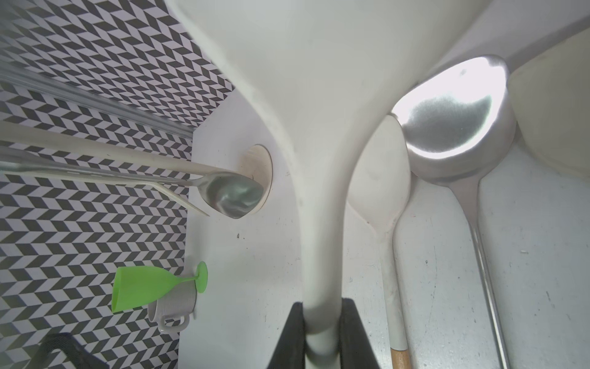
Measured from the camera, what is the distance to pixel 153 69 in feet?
1.670

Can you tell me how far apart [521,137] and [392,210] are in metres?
0.118

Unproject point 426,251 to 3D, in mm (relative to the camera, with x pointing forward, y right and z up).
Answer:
(205, 121, -56)

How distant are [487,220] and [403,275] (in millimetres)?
89

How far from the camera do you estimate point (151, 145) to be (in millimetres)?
691

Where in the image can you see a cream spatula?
(319, 95)

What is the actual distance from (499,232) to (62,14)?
28.79 inches

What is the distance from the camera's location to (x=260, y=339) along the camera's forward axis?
1.131ft

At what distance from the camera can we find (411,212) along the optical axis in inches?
8.53

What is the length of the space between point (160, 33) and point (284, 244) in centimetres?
47.5

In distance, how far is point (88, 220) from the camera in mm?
551

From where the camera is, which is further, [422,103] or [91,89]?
[91,89]

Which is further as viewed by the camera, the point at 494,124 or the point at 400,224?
the point at 400,224

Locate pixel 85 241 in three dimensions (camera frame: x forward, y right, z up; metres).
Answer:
(0.543, -0.576, -0.126)

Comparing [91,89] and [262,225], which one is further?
[91,89]

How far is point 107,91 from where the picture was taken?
576mm

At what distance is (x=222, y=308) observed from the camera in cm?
43.3

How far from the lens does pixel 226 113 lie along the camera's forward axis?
1.755 ft
